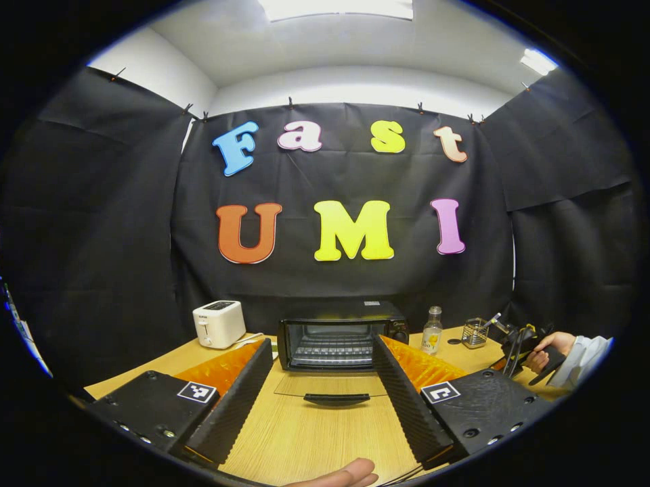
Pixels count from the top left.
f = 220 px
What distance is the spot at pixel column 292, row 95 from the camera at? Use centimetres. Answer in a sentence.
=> From the lens, the spot at pixel column 292, row 95 is about 105.8 cm away.
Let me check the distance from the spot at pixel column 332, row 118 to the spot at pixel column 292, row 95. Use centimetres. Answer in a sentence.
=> The actual distance between the spot at pixel column 332, row 118 and the spot at pixel column 292, row 95 is close to 40.0 cm.
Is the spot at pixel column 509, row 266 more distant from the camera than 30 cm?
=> yes
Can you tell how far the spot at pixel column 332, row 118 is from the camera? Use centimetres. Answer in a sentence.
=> Measured from the camera, the spot at pixel column 332, row 118 is 98.3 cm away.
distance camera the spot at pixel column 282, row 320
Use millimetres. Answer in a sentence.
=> In this image, the depth of the spot at pixel column 282, row 320 is roughly 500 mm.
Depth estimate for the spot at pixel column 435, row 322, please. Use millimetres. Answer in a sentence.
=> From where the picture was taken, the spot at pixel column 435, row 322 is about 531 mm away.
